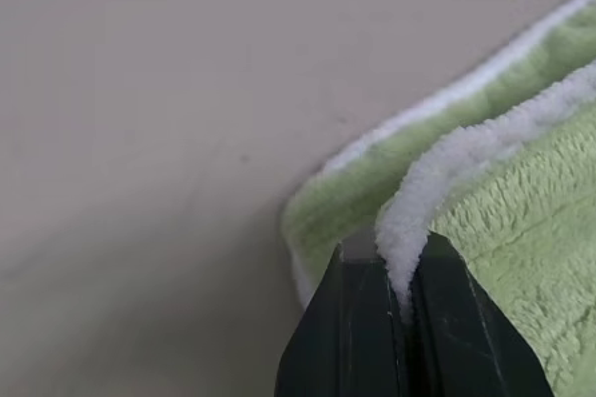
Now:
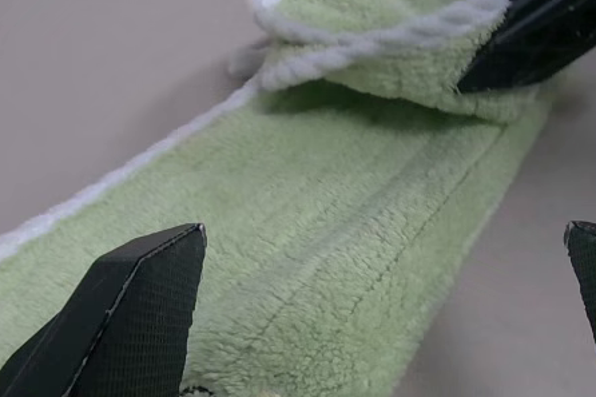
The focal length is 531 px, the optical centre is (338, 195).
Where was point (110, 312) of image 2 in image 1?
on the gripper
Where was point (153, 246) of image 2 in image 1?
on the gripper
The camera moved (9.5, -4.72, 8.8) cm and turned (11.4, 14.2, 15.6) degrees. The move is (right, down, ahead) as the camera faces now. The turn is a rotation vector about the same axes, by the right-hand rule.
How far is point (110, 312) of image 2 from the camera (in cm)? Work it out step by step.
Same point in image 1: it moves with the camera, so can't triangulate
Depth ≈ 6.6 cm
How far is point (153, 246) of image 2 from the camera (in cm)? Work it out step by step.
Same point in image 1: it moves with the camera, so can't triangulate
Depth ≈ 8.3 cm
